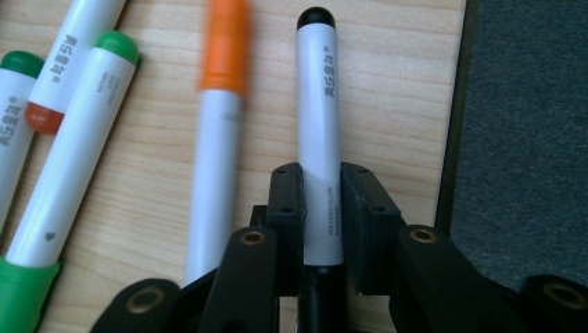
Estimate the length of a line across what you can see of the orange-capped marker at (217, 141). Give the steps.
Physical size ~ 1.5 cm
Opposite edges: (196, 140), (238, 143)
Size in pixels = sqrt((238 - 196)**2 + (143 - 140)**2) = 42 px
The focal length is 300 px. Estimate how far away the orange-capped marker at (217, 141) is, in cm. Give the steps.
Depth = focal length * physical size / size in pixels = 300 * 1.5 / 42 = 10.7 cm
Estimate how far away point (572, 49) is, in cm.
72.8
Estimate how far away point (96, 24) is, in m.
0.12
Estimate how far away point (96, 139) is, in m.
0.11
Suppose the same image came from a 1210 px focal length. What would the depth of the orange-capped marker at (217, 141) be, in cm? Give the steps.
Depth = focal length * physical size / size in pixels = 1210 * 1.5 / 42 = 43.2 cm
